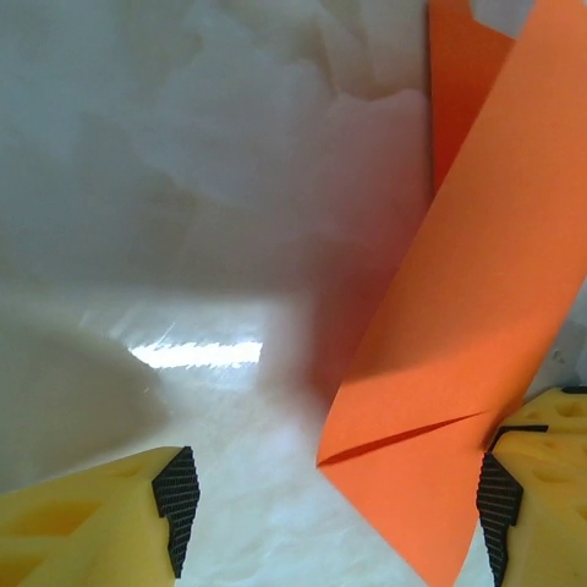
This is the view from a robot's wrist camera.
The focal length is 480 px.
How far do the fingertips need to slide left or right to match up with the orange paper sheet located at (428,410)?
The sideways correction needed to align the end effector with the orange paper sheet is 2.6 centimeters to the right.

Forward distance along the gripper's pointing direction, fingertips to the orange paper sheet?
The gripper's remaining advance to be level with the orange paper sheet is 4.1 centimeters.

